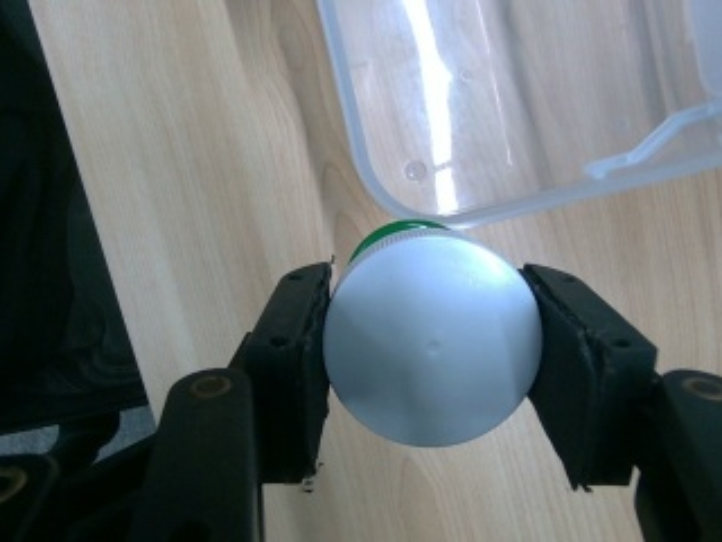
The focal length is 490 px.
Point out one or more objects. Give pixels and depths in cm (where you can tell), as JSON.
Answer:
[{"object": "clear box", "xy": [583, 102]}, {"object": "white bottle", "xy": [429, 342], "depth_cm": 8.6}]

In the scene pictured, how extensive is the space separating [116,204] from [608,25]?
0.29 metres

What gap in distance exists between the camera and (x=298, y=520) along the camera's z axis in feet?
0.95

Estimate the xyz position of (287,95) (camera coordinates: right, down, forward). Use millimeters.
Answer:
(-40, -97, 273)

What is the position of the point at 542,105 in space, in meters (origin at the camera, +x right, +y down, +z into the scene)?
(0.103, -0.094, 0.273)

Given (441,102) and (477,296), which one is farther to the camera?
(441,102)

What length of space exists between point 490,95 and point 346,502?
0.25 metres

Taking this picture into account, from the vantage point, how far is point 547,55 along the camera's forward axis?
27.1 centimetres

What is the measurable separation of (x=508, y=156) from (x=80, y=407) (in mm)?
410

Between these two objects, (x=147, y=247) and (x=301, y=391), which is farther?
(x=147, y=247)

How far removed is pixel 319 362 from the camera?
0.282ft

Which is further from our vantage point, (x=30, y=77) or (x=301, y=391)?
(x=30, y=77)

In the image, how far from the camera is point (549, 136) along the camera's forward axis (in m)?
0.27

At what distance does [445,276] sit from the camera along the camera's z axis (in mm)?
86

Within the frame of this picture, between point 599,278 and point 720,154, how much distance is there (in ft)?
0.32

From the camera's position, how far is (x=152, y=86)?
273 mm

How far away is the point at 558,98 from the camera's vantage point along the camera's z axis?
10.72 inches

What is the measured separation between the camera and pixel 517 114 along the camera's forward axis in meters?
0.27
